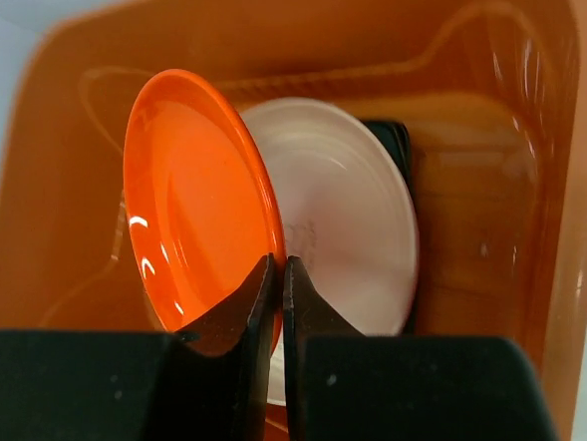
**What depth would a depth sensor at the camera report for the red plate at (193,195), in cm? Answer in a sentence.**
Along the camera's viewing axis, the red plate at (193,195) is 20.6 cm out.

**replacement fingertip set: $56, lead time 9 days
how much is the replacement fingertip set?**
The replacement fingertip set costs $56.

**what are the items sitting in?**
They're in a brownish-orange plastic bin.

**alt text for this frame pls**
Black gripper fingers at the rim of a tilted plate, with another plate behind it in a plastic bin.

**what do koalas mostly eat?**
Eucalyptus leaves

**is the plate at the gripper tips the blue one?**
No, the plate at the gripper tips is orange, not blue.

